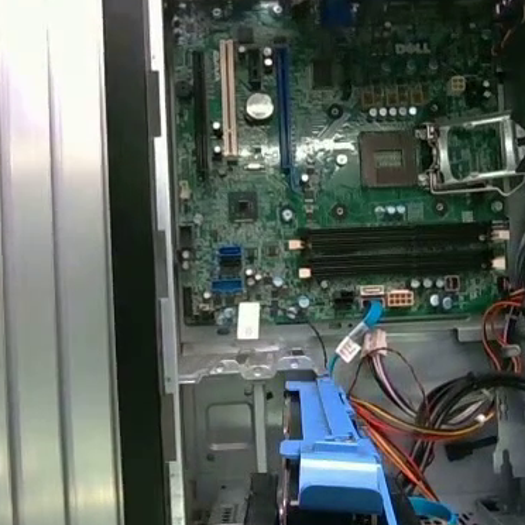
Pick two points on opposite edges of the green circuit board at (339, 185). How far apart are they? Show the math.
Real size ≈ 21.8 cm
Edges: (334, 26), (344, 317)
Apparent size = √((344 - 334)² + (317 - 26)²) = 291 px
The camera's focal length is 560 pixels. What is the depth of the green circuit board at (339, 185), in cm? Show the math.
Depth = focal length · real size / apparent size = 560 · 21.8 / 291 = 42.0 cm
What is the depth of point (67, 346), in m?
0.426
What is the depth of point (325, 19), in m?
0.414
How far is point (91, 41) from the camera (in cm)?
43.1
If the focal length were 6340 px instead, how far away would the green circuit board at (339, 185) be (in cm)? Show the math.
Depth = focal length · real size / apparent size = 6340 · 21.8 / 291 = 475.0 cm
